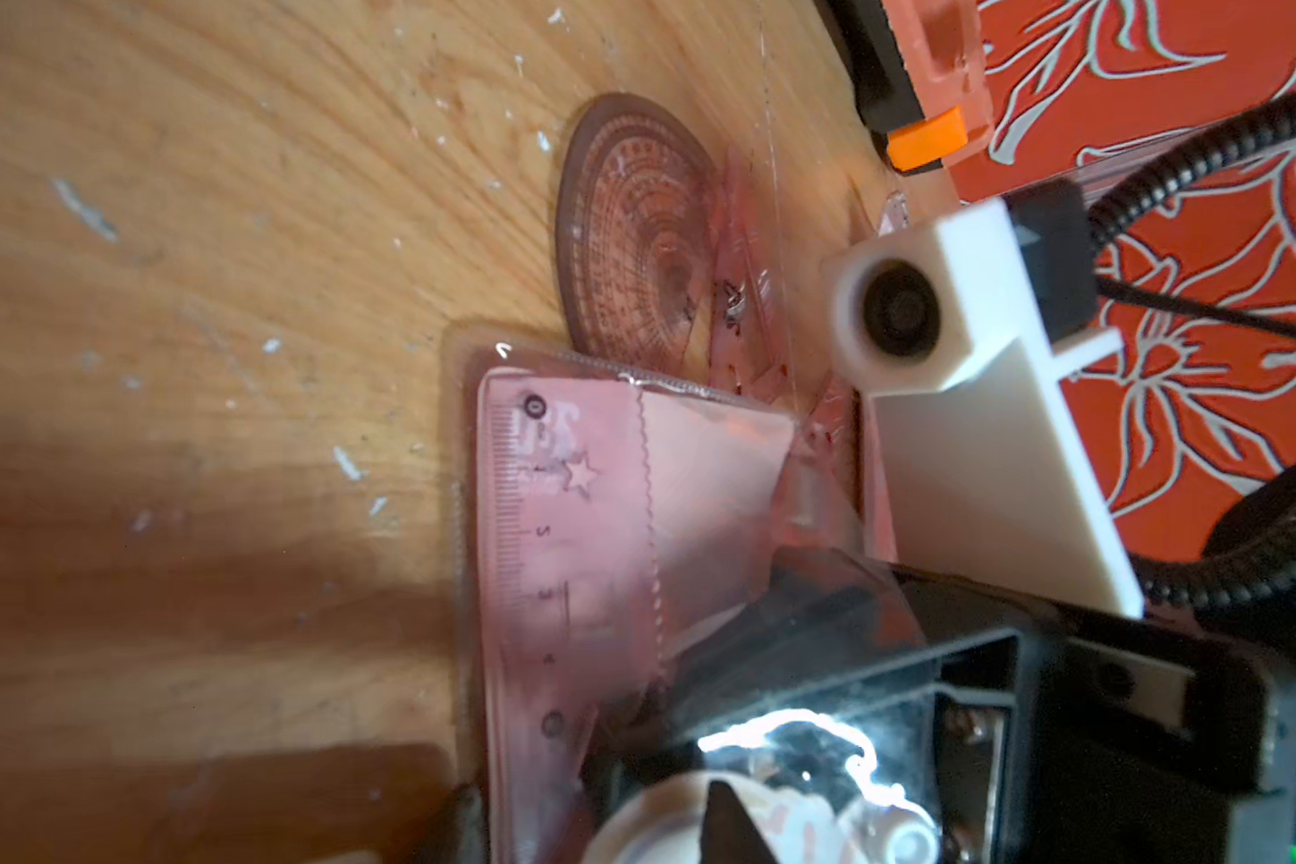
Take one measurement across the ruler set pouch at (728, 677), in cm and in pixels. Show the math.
True size ≈ 7.7 cm
Opposite edges: (468, 689), (907, 669)
Apparent size = √((907 - 468)² + (689 - 669)²) = 439 px
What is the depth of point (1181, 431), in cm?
59.8
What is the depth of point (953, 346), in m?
0.115
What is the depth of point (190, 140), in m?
0.076
